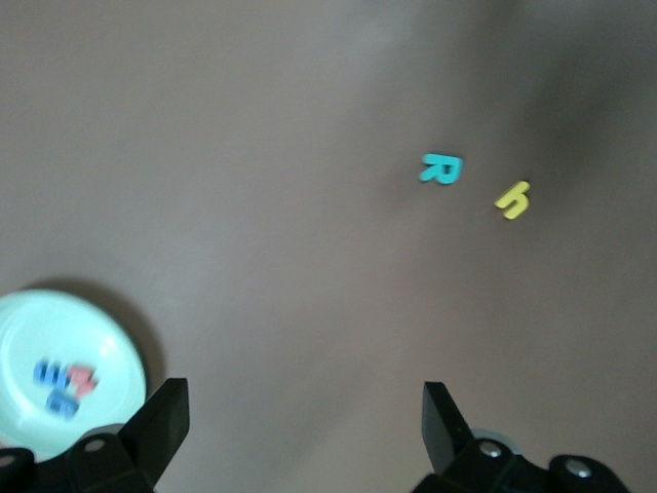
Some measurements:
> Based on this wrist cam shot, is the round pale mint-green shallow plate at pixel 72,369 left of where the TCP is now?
Yes.
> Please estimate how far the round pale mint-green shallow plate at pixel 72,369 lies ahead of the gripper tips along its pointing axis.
0.262 meters.
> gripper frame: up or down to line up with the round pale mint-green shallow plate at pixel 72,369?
Down.
